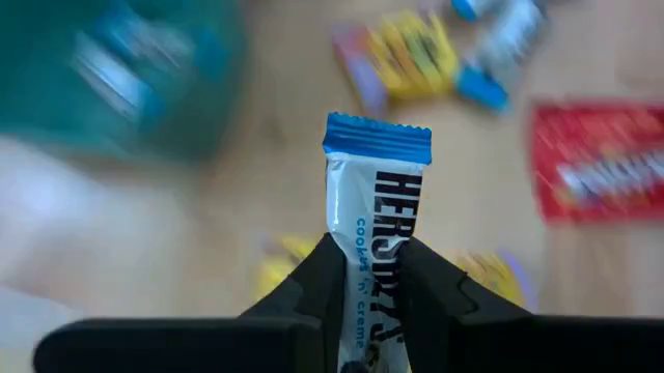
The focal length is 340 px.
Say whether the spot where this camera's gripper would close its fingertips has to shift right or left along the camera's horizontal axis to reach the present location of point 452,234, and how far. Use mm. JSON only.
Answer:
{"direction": "right", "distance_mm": 58}

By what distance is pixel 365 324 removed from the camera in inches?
3.59

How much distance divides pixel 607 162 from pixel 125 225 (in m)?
0.293

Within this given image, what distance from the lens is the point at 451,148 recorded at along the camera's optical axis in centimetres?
20.8

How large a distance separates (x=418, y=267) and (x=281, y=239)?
137 mm

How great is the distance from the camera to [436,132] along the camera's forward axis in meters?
0.213

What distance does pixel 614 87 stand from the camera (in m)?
0.206

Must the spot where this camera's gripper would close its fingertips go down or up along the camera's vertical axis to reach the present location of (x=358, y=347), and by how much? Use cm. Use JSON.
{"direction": "down", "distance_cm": 2.4}

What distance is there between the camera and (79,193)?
233 mm

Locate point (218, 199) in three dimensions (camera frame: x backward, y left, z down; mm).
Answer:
(-218, 76, 6)

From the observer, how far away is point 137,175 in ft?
0.757

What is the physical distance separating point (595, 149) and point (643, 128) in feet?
0.079

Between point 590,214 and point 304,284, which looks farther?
point 590,214

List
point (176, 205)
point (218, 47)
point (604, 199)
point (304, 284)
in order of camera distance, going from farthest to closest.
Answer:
point (218, 47) → point (176, 205) → point (604, 199) → point (304, 284)

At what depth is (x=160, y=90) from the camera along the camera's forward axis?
24.5 centimetres

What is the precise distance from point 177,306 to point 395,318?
0.524ft

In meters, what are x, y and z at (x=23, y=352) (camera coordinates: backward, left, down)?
(-0.204, 0.190, 0.100)

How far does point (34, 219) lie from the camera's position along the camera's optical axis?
0.231 m

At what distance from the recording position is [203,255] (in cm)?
20.8

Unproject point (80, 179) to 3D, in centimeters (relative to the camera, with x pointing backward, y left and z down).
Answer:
(-23.6, 18.1, -0.7)

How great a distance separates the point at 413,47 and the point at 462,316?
0.201 metres

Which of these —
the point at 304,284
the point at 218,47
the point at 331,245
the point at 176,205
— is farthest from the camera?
the point at 218,47

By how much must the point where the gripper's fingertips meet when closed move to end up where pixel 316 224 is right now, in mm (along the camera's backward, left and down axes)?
(-95, 21, 2)

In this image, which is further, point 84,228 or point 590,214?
point 84,228

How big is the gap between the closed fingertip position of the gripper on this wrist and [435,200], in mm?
104

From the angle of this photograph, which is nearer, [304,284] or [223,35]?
[304,284]

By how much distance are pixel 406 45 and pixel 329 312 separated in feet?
0.668
